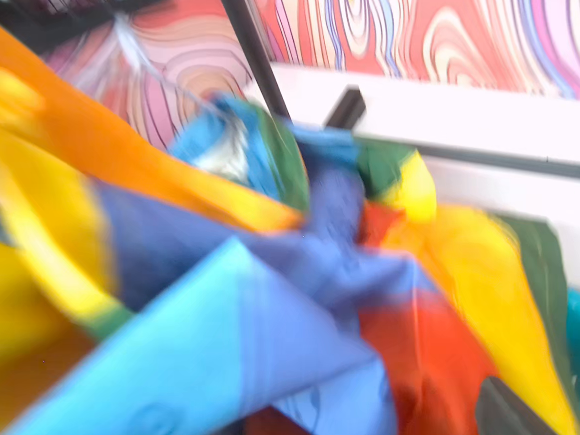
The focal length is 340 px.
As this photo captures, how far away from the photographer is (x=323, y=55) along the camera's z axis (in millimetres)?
734

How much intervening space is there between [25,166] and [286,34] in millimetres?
767

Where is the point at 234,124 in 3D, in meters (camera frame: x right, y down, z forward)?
(-0.041, -0.068, 0.264)

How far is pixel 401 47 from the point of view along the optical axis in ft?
1.969

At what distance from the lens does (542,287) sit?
7.91 inches

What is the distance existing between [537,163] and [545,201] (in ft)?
0.152

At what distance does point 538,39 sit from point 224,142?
0.499 m

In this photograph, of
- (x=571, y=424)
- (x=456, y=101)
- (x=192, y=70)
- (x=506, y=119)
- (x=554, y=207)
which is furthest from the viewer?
(x=192, y=70)

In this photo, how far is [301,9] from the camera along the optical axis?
68.9 cm

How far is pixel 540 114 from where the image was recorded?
0.450 meters

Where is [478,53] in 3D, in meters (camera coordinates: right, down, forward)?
(0.319, -0.258, 0.517)

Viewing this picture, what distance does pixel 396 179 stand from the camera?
9.77 inches

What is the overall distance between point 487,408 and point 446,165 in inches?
16.53

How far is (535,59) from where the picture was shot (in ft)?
1.530

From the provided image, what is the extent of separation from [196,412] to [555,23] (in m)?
0.606

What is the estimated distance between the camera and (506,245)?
200 mm

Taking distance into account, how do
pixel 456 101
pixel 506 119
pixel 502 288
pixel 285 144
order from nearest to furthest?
1. pixel 502 288
2. pixel 285 144
3. pixel 506 119
4. pixel 456 101

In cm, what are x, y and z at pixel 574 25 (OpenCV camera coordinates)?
(39.7, -25.1, 40.9)

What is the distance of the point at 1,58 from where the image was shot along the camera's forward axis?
113 mm

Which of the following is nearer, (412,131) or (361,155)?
(361,155)

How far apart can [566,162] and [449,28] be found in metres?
0.287

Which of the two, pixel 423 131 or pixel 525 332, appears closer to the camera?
pixel 525 332

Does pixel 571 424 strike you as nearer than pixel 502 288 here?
Yes
